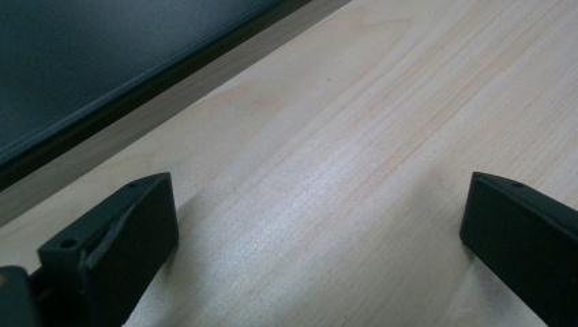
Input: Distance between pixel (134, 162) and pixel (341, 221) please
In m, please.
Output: 0.097 m
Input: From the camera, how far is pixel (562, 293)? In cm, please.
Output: 6.4 cm
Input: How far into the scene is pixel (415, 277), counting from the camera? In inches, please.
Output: 4.4 in
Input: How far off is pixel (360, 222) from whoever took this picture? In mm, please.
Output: 123 mm
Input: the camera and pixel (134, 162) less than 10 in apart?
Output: Yep
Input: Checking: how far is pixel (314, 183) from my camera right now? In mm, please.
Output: 131 mm
